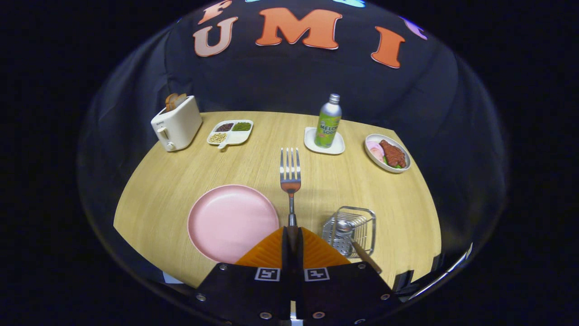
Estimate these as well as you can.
Query: How far off is the spoon @ (x=344, y=227) from whoever took this picture?
Result: 27 cm
Query: How far off is the spot at pixel (x=286, y=95) from whoever took this picture?
Result: 64 cm
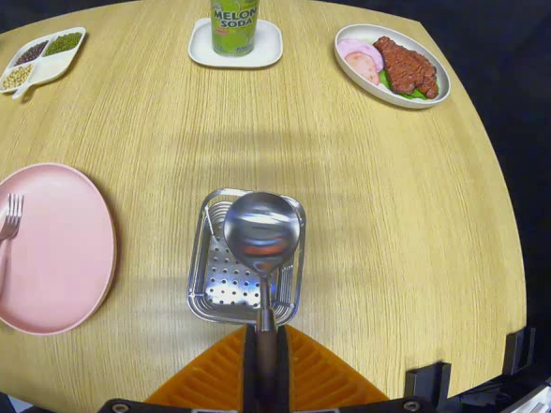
Query: How far off is the tabletop @ (x=391, y=211) from whoever took this picture?
Result: 34 cm
Query: How far off is the pink plate @ (x=44, y=247) from whoever took this picture?
Result: 27 cm
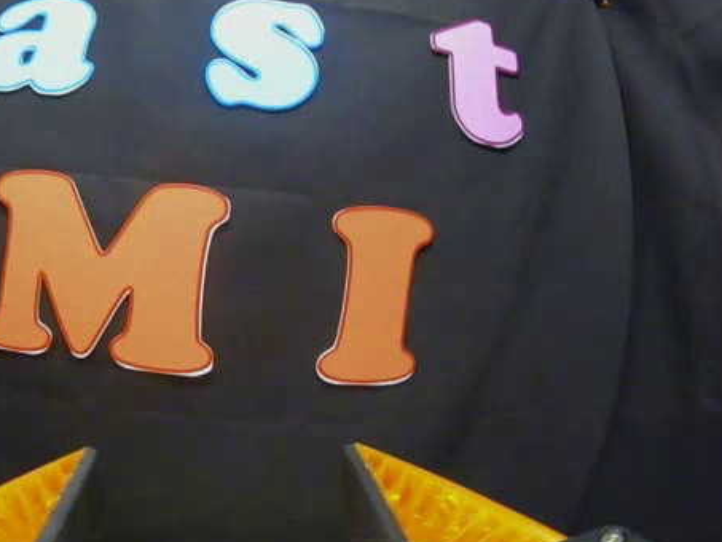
Query: How far off is the spot at pixel (x=413, y=177) from whoever took this picture?
Result: 81 cm
Query: How far off is the spot at pixel (x=263, y=91) from whoever took this picture?
Result: 75 cm
